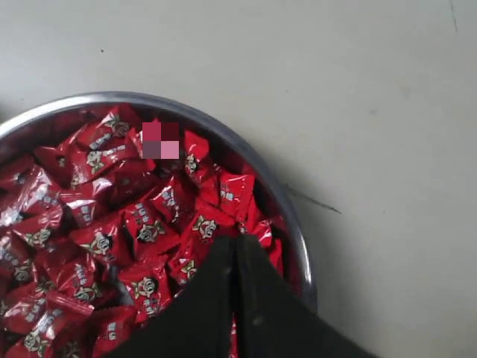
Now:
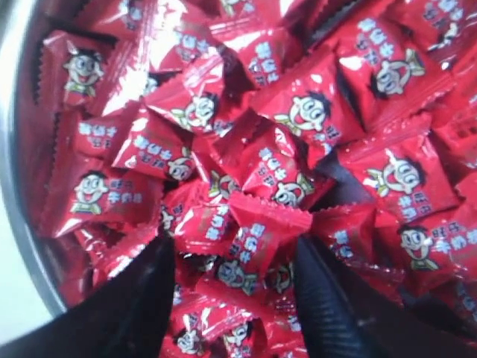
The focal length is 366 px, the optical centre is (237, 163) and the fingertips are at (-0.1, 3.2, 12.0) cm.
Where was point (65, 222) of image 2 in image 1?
out of view
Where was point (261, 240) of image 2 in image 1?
[58, 318]
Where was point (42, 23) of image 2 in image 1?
out of view
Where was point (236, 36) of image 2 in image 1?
[73, 201]
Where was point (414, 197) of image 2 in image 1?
[151, 300]
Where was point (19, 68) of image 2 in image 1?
out of view
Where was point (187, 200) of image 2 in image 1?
[20, 294]
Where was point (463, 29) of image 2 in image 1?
[182, 215]
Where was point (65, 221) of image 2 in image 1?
out of view
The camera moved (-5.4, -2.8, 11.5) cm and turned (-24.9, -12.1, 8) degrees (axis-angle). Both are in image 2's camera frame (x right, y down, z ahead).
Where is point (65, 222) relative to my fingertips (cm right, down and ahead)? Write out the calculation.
In image 1: out of view, so can't triangulate
Depth by eye ≈ 13.4 cm
Right of the camera = (x − centre x) × depth ÷ focal length = (65 − 237) × 13.4 ÷ 366 = -6.3 cm
Down from the camera = (y − centre y) × depth ÷ focal length = (222 − 163) × 13.4 ÷ 366 = 2.2 cm
From the fingertips = (right, down, depth) − fingertips = (-6.3, 2.2, 13.4) − (-0.1, 3.2, 12.0) = (-6.2, -1.0, 1.4) cm
Between the fingers? no
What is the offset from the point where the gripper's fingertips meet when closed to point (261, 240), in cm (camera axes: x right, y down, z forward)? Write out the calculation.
In image 1: (58, 318)
Lens distortion: small
With the camera's turn undone = (58, 318) rotated by (24.9, 12.1, -8) degrees = (166, 161)
Parallax in x = 166 − 261 = -95 px
Pixels from centre = 166 − 237 = -71 px
Depth = (focal length × move right − pixels from centre × move ahead) ÷ parallax = (366 × (-5.4) − (-71) × 11.5) ÷ (-95) = (-1976.4 − (-816.5)) ÷ (-95) = -1159.9 ÷ (-95) = 12.2 cm
Right of the camera = (x − centre x) × depth ÷ focal length = (261 − 237) × 12.2 ÷ 366 = 0.8 cm
Down from the camera = (y − centre y) × depth ÷ focal length = (240 − 163) × 12.2 ÷ 366 = 2.6 cm
From the fingertips = (right, down, depth) − fingertips = (0.8, 2.6, 12.2) − (-0.1, 3.2, 12.0) = (0.9, -0.6, 0.2) cm
Between the fingers? yes
